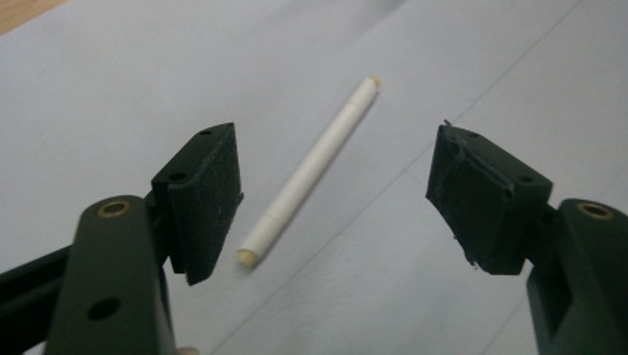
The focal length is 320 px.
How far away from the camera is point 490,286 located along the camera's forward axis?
6.79 inches

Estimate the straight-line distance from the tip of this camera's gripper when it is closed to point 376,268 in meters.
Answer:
0.094

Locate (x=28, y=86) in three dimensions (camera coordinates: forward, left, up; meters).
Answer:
(0.233, 0.208, 0.067)

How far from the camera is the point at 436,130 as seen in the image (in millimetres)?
211

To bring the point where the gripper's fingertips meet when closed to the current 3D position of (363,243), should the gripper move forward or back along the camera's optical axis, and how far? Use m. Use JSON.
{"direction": "forward", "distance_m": 0.075}

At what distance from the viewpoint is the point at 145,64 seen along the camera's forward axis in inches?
9.42

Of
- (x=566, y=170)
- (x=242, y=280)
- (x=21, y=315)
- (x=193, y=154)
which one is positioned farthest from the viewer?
(x=566, y=170)

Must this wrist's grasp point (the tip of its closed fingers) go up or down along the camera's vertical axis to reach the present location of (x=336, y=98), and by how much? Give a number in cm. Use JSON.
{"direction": "up", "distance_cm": 5.0}

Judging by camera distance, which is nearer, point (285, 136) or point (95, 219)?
point (95, 219)

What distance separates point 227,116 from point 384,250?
135 millimetres

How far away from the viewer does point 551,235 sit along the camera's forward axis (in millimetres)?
72

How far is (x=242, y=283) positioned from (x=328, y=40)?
0.601ft

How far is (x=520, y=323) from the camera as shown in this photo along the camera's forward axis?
165mm

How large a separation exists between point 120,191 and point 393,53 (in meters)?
0.208

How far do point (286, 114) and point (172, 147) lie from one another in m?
0.078

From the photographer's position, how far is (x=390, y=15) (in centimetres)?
25.2

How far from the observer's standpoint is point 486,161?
0.084m

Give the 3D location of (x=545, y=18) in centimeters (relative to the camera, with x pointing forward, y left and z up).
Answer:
(24.7, -18.0, 12.4)

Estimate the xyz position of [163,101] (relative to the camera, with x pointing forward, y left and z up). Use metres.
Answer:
(0.225, 0.106, 0.054)

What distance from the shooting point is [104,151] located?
0.689 ft

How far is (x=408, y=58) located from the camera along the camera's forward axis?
0.235 m

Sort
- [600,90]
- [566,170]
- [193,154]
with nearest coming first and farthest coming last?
[193,154] → [566,170] → [600,90]

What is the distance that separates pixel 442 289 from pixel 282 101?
0.154 meters

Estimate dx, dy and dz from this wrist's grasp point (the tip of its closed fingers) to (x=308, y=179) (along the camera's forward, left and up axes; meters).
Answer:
(0.084, 0.008, -0.006)

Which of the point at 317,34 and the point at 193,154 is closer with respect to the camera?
the point at 193,154

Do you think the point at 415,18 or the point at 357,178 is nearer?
the point at 357,178
